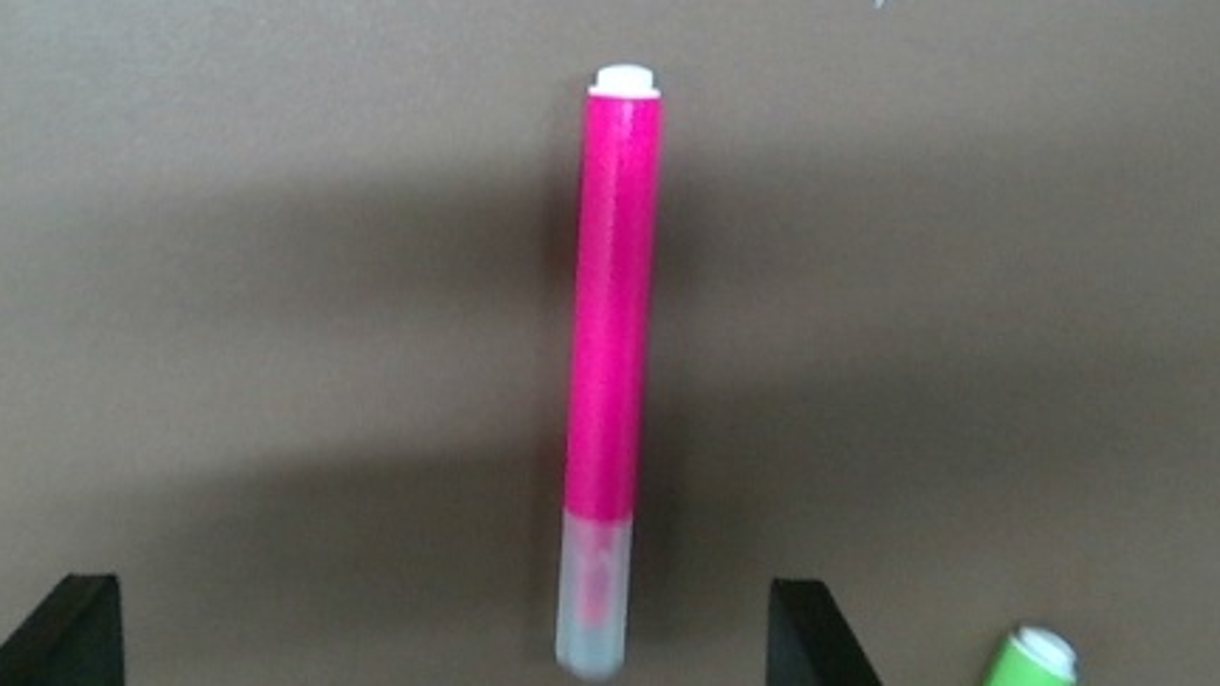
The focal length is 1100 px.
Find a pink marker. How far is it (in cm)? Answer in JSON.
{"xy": [625, 108], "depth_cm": 22.2}
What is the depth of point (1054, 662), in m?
0.262
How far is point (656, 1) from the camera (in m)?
0.235
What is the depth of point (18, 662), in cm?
12.4
